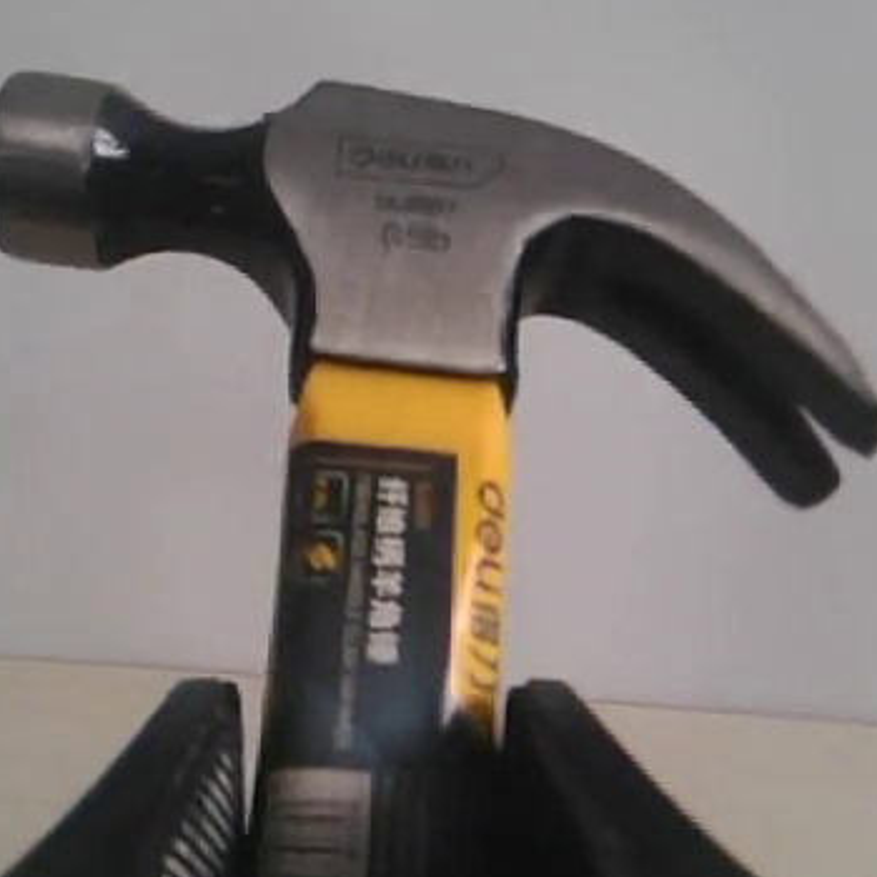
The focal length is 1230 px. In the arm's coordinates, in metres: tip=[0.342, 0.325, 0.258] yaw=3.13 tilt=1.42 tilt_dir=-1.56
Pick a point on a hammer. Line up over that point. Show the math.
Hammer: at (402, 224)
Spot straight below the gripper: (382, 772)
Error right in the image ≈ 0.008 m
Error up in the image ≈ 0.023 m
Image right, in the arm's axes = (cos(yaw), sin(yaw)) = (cos(3.13), sin(3.13)) = (-1.000, 0.012)
Image up, in the arm's axes = (-sin(yaw), cos(yaw)) = (-0.012, -1.000)
Move = error right × image right + error up × image up = 0.008 × (-1.000, 0.012) + 0.023 × (-0.012, -1.000) = (-0.008, -0.023) m
Target = tip + move = (0.342, 0.325) + (-0.008, -0.023) = (0.334, 0.302) m
Length of the move = √((-0.008)² + (-0.023)²) = 0.024 m
Lined up to begin with (within 0.02 m)? 0.024 ≥ 0.02, so no
